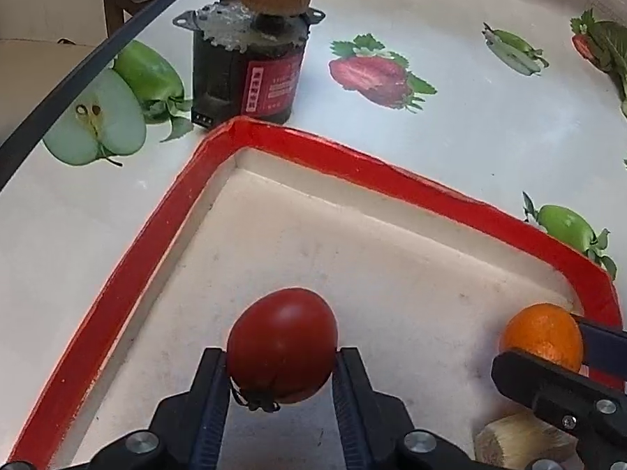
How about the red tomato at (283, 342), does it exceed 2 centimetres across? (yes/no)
yes
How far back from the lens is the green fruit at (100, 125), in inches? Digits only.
7.6
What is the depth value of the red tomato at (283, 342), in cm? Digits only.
10.5
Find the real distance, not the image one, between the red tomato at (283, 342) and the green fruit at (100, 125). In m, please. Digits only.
0.150
